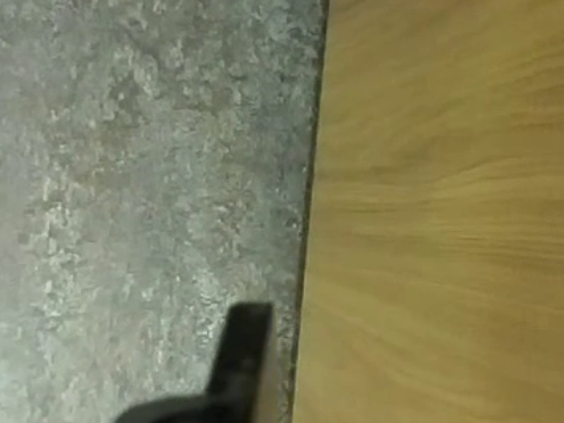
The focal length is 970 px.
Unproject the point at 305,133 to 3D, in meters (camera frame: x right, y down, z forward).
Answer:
(0.022, -0.071, 0.877)

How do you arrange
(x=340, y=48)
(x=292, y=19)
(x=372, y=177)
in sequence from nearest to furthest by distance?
(x=372, y=177)
(x=340, y=48)
(x=292, y=19)

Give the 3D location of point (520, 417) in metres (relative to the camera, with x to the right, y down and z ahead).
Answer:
(0.101, 0.087, 0.406)

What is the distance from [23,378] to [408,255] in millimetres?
413

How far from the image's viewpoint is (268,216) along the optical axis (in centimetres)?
87.2

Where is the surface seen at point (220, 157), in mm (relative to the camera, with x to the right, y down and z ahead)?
(-53, -48, 863)

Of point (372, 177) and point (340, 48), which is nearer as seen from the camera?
point (372, 177)

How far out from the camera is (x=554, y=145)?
394mm

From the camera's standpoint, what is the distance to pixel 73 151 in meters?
0.840

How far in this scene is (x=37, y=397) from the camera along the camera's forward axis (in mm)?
839

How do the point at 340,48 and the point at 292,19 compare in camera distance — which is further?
the point at 292,19

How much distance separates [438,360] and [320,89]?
0.356m

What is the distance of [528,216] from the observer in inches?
16.21

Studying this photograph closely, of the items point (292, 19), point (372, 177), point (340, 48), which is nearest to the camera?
point (372, 177)

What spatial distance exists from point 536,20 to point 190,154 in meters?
0.482

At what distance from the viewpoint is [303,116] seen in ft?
2.874

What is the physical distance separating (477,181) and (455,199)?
0.028 metres

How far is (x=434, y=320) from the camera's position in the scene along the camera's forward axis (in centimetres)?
51.5

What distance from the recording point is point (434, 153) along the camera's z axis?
534 millimetres

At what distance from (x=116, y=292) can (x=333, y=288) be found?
0.219 metres

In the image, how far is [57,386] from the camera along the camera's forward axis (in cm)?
84.2

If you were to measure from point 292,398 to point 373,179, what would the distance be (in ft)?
0.945
